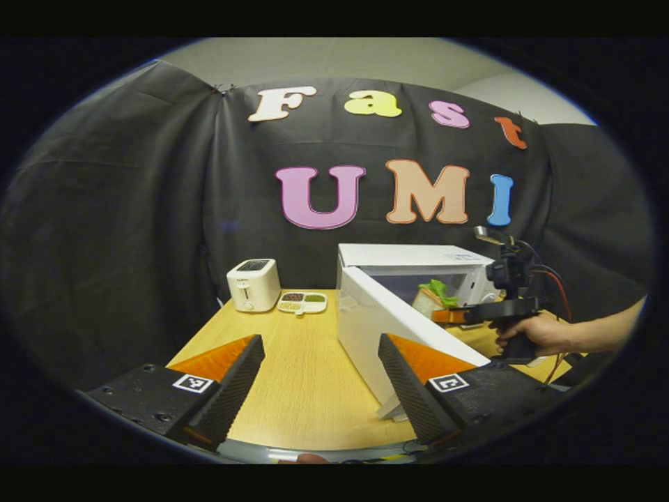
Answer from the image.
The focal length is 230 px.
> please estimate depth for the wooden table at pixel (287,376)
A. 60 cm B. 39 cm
B.
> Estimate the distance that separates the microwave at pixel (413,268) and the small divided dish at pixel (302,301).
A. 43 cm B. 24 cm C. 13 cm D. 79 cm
A.
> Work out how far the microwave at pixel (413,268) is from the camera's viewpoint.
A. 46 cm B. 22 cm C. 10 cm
A.
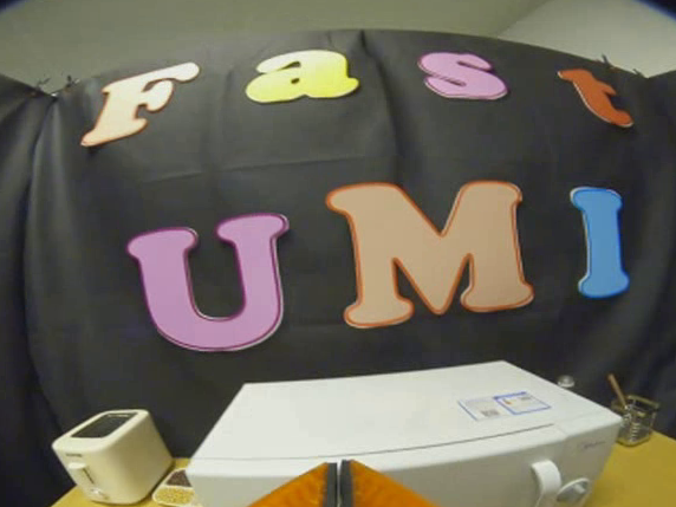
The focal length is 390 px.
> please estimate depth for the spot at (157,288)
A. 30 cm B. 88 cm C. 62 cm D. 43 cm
C.
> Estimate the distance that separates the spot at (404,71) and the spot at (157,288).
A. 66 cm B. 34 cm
A.
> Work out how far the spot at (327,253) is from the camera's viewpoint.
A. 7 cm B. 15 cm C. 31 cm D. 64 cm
D.
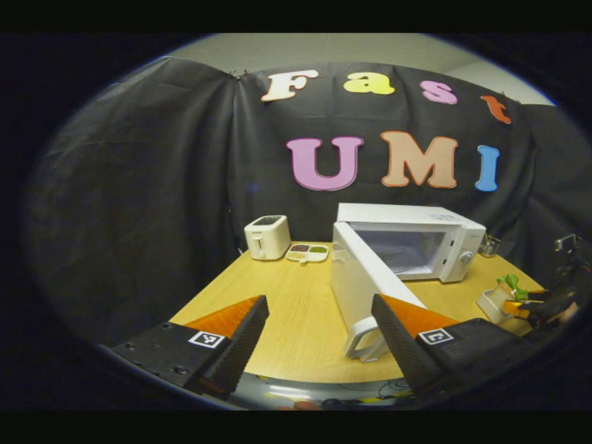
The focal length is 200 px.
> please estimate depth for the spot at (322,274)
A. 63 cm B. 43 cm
A.
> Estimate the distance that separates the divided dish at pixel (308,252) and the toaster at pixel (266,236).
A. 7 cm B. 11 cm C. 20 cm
C.
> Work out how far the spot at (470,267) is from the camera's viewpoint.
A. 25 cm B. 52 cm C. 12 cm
B.
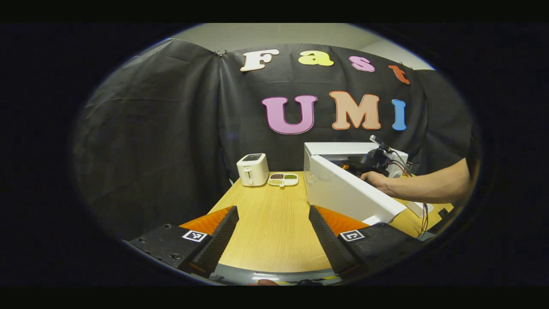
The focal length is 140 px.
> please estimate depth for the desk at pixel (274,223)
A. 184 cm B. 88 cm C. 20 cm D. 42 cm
D.
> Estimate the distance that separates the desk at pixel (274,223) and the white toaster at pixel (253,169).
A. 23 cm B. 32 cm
B.
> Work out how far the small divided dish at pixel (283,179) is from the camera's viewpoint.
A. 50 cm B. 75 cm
B.
